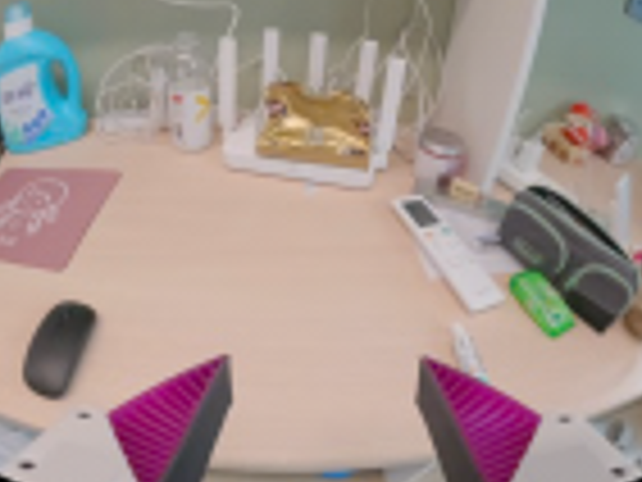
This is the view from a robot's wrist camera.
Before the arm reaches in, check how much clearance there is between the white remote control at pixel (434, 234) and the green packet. 0.024 meters.
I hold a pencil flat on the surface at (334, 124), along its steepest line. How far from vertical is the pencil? 25 deg.
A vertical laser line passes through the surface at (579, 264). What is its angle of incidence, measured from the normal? 79 deg.
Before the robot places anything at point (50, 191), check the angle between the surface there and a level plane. 0 deg.
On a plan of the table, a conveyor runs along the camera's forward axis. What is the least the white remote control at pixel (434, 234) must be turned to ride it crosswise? 70 deg.
